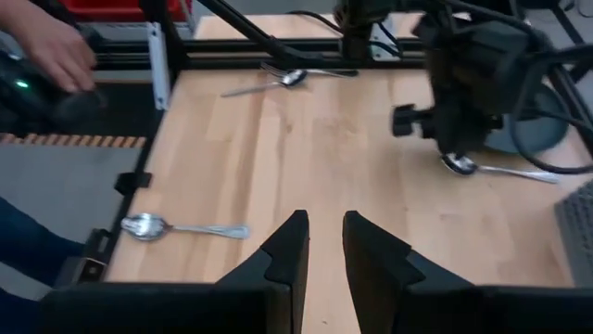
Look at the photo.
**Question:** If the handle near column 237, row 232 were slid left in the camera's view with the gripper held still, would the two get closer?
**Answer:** no

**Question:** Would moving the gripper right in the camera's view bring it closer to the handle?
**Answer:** no

